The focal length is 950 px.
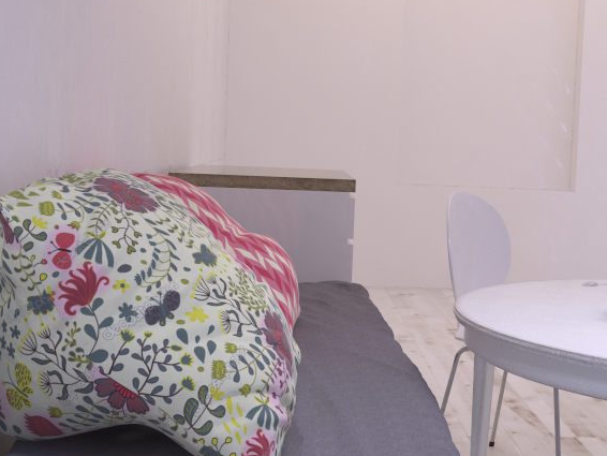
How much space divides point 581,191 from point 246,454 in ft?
17.8

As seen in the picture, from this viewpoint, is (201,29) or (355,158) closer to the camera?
(201,29)

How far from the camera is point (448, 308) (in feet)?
18.6

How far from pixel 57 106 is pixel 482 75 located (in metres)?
4.84

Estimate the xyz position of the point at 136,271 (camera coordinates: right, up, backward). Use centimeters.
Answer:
(-24, -6, -143)

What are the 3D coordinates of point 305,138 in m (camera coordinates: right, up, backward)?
(0.01, 0.59, -6.35)

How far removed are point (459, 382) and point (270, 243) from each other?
189 centimetres

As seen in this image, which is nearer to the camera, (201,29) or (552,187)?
(201,29)

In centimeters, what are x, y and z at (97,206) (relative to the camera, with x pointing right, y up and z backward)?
(-31, 3, -147)

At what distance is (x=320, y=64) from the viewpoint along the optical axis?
20.7 ft

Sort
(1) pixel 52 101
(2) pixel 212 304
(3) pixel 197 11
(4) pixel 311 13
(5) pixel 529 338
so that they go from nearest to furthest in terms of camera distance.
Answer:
(2) pixel 212 304, (5) pixel 529 338, (1) pixel 52 101, (3) pixel 197 11, (4) pixel 311 13

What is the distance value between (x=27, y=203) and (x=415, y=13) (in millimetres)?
5315

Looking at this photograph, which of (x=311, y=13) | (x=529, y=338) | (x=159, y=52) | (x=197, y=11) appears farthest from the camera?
(x=311, y=13)

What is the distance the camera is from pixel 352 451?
1531 millimetres

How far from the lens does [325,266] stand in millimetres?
3402

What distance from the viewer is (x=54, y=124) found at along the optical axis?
198cm

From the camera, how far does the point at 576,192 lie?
21.0ft

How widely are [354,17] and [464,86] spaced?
2.94 feet

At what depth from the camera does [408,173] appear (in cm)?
651

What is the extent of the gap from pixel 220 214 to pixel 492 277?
1.07 meters

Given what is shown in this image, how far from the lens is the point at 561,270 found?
21.1ft

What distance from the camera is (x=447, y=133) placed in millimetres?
6486

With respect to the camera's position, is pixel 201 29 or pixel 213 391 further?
pixel 201 29
